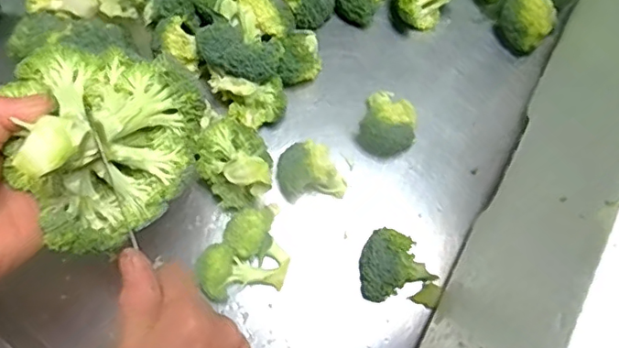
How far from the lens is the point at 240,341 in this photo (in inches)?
11.99

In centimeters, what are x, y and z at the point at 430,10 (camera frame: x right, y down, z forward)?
(11.1, -14.9, 50.2)

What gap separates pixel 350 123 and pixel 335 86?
0.123ft

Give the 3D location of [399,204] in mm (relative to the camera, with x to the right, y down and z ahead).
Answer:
(77, 26, 469)

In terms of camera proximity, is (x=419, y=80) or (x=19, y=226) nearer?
(x=19, y=226)

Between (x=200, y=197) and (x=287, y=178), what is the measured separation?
8.3 cm

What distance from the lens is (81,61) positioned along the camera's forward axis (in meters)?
0.334

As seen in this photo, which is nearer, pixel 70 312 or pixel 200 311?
pixel 200 311

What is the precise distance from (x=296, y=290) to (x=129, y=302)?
18.1 centimetres

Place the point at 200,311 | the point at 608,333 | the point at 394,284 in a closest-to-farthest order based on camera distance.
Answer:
the point at 608,333
the point at 200,311
the point at 394,284

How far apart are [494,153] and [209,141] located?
9.68 inches

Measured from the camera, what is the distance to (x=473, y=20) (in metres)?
0.529

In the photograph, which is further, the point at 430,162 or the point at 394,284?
the point at 430,162

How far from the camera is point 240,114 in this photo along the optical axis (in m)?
0.457

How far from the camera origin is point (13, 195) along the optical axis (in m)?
0.331

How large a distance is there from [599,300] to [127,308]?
0.221 meters

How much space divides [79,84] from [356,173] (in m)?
0.235

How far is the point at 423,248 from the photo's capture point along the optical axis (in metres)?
0.454

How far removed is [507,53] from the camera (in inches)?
20.37

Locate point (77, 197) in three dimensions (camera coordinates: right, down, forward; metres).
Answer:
(-0.127, 0.013, 0.302)

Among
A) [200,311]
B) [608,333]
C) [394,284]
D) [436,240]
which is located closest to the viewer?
[608,333]

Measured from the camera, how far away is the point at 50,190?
33.4cm

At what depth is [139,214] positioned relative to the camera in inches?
12.95
